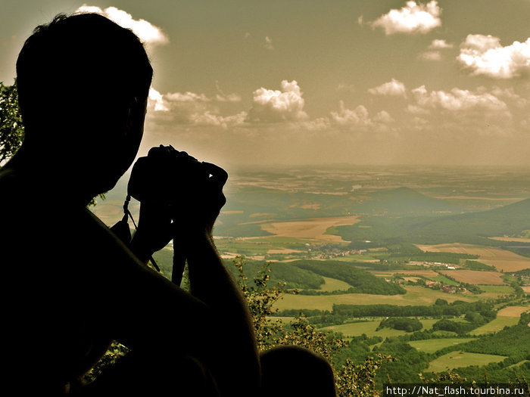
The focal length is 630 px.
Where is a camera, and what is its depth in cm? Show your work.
Position in the image: (173, 178)
Edge pixels: (130, 177), (226, 178)
Size in the image = sqrt((226 - 130)^2 + (178 - 177)^2) = 96 px
True size ≈ 13.0 cm
Distance = focal length * true size / size in the image = 630 * 13.0 / 96 = 85.3 cm
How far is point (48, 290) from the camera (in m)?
0.76
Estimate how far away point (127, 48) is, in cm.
79.3
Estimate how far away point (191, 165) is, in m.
0.85
